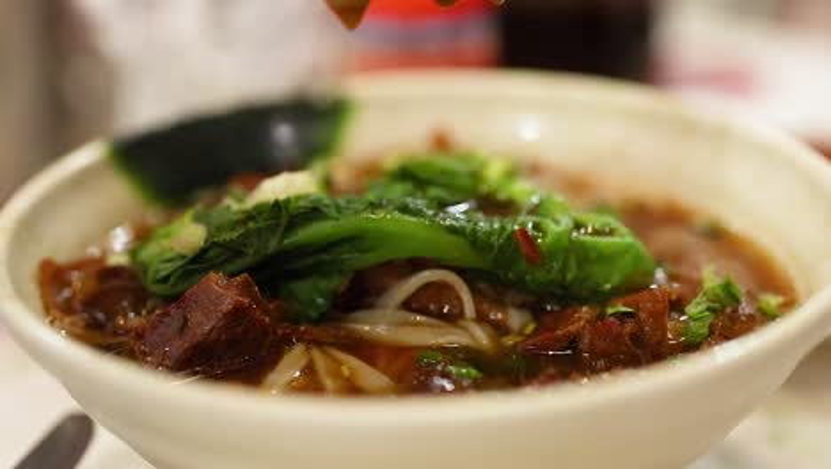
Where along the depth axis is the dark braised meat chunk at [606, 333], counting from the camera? 0.328 m
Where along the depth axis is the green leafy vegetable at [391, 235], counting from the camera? 0.334 m
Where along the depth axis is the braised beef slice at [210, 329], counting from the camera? 0.321 m
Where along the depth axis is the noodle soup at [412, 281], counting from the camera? 0.345 m
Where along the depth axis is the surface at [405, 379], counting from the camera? 0.330 m
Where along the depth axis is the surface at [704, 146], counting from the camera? 0.420 m
